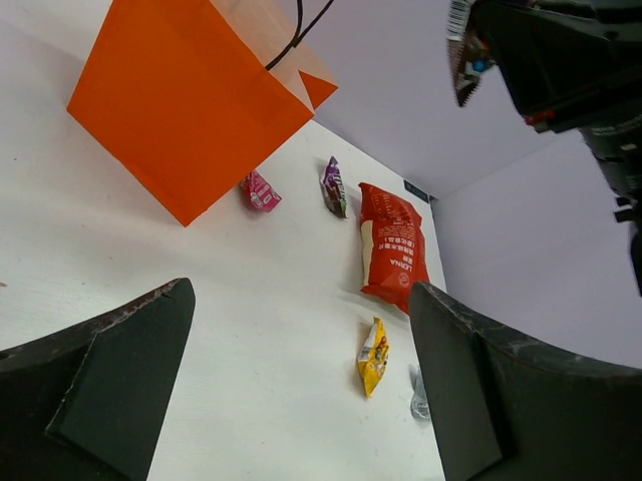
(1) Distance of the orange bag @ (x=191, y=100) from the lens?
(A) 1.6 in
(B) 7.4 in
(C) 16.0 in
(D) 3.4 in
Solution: C
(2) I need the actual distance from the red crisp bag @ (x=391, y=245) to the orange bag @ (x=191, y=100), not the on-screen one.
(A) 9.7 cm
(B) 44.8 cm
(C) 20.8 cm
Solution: B
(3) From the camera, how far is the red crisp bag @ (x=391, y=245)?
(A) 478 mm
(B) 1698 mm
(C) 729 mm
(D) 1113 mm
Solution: C
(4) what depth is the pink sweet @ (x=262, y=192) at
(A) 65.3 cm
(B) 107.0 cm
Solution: A
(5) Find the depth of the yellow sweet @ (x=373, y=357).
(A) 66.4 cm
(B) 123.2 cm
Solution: A
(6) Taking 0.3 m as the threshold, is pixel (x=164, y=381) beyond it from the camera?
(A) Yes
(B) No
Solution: B
